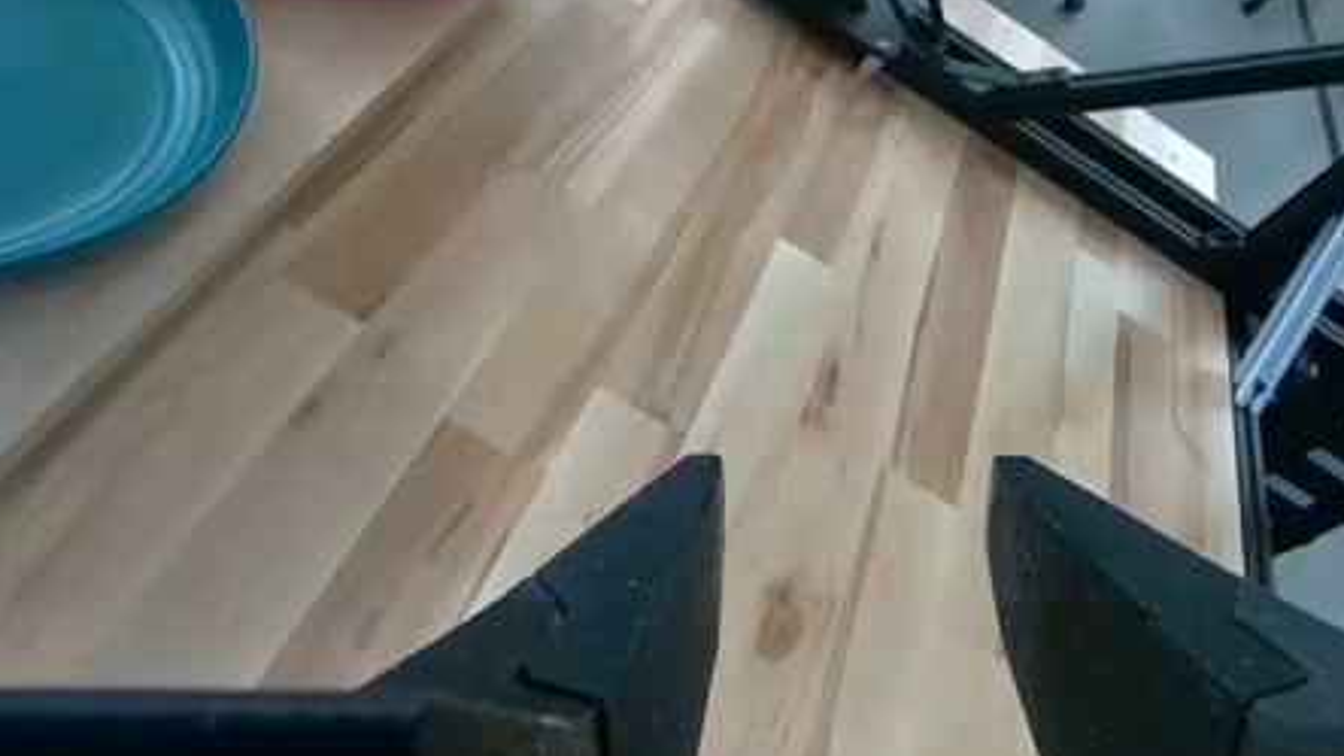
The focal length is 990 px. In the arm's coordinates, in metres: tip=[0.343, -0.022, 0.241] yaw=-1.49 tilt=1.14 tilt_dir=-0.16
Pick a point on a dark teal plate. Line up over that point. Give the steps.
Dark teal plate: at (28, 34)
Spot straight below the gripper: below the picture
Offset right in the picture ≈ -0.188 m
Offset up in the picture ≈ 0.216 m
Picture right, in the arm's axes = (cos(yaw), sin(yaw)) = (cos(-1.49), sin(-1.49)) = (0.081, -0.997)
Picture up, in the arm's axes = (-sin(yaw), cos(yaw)) = (0.997, 0.081)
Move = offset right × picture right + offset up × picture up = -0.188 × (0.081, -0.997) + 0.216 × (0.997, 0.081) = (0.200, 0.205) m
Target = tip + move = (0.343, -0.022) + (0.200, 0.205) = (0.543, 0.183) m
Distance to move = √(0.200² + 0.205²) = 0.286 m
Lined up before the move (within 0.02 m)? 0.286 ≥ 0.02, so no
